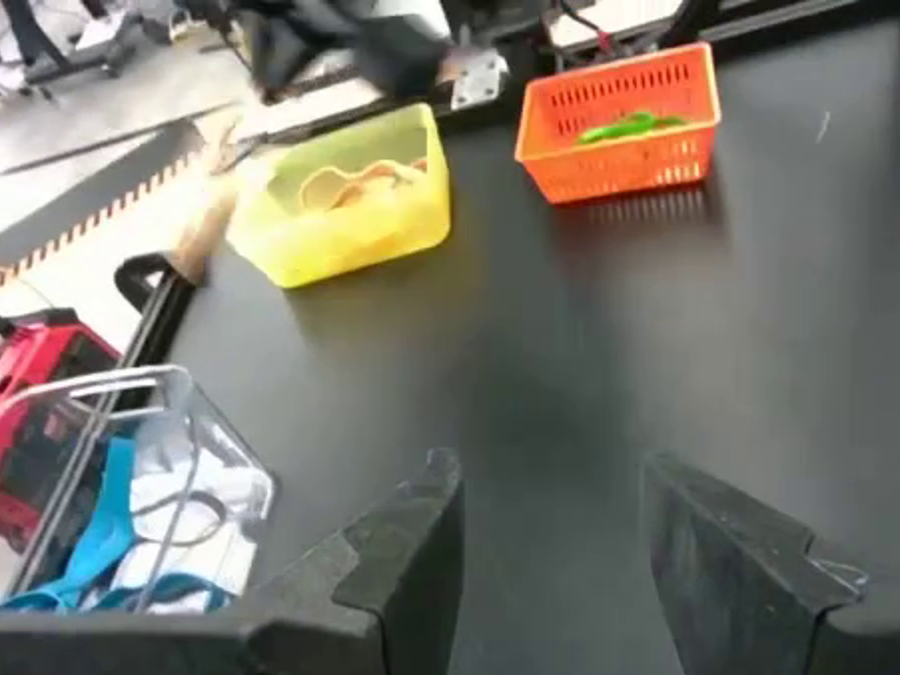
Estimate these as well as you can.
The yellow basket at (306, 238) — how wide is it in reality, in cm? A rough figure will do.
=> 19 centimeters.
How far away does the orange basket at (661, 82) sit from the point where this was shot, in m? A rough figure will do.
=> 0.55 meters.
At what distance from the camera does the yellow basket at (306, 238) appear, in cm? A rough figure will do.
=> 54 centimeters.
